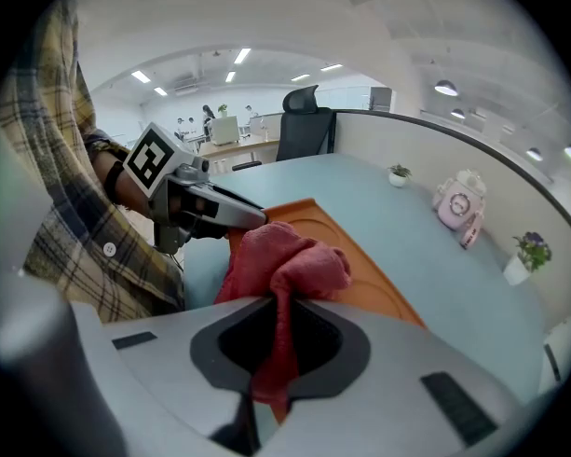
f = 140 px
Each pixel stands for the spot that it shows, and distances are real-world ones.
### Q: distance between the point at (x=393, y=189) and the point at (x=336, y=236)?
41.4 centimeters or so.

### Q: distance between the point at (x=395, y=163) and the point at (x=281, y=294)?
71.9 centimeters or so.

### Q: distance between the point at (x=243, y=117) and the point at (x=388, y=228)?
594.5 centimeters or so.

### Are the camera and the point at (x=243, y=117) more than 200 centimeters apart?
yes

